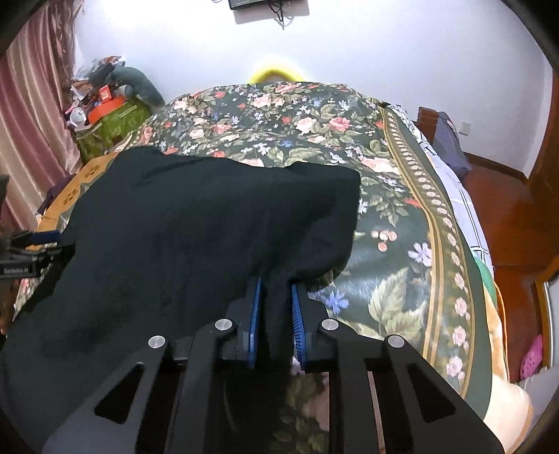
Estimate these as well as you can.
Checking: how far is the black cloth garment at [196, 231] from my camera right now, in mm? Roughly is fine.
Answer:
131 mm.
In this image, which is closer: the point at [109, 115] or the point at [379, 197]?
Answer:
The point at [379, 197].
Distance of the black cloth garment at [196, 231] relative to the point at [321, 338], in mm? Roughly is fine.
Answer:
98 mm.
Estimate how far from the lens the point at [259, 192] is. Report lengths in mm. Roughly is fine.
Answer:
141 mm.
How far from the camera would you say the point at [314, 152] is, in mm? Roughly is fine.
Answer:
214 mm.
